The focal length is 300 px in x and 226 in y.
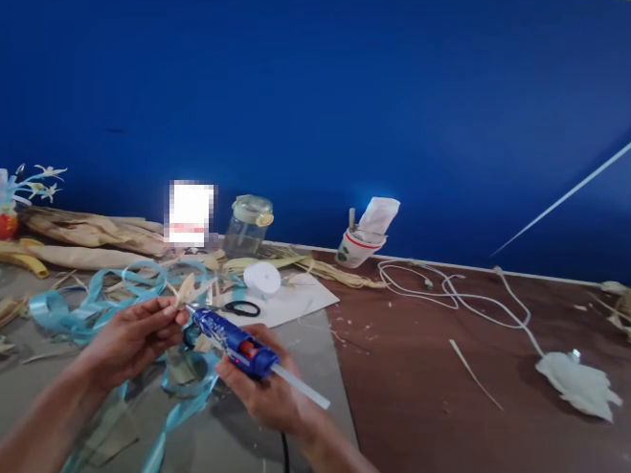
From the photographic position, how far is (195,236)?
513 mm

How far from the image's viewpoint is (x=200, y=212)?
500 mm

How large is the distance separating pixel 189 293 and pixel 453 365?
41.3 cm

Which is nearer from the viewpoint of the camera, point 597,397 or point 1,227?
point 1,227

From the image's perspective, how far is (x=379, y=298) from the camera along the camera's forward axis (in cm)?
59.5

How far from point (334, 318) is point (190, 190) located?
364 mm

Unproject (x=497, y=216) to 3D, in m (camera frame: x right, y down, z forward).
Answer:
(0.344, -0.058, 0.673)

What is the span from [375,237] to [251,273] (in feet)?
0.79

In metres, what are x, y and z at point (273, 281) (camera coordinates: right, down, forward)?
(-0.071, 0.096, 0.513)

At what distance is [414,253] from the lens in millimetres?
723

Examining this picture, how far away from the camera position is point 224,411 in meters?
0.35

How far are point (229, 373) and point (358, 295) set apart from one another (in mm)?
330

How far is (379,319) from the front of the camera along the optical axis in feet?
1.81

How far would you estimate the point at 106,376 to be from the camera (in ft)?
0.89

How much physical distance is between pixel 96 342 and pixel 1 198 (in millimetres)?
332

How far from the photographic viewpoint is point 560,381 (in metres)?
0.55

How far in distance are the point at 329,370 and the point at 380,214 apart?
321mm

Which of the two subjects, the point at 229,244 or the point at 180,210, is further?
the point at 229,244

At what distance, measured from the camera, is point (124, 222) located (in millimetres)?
493

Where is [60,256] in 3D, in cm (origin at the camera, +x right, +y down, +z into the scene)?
(-37.8, 4.3, 39.8)
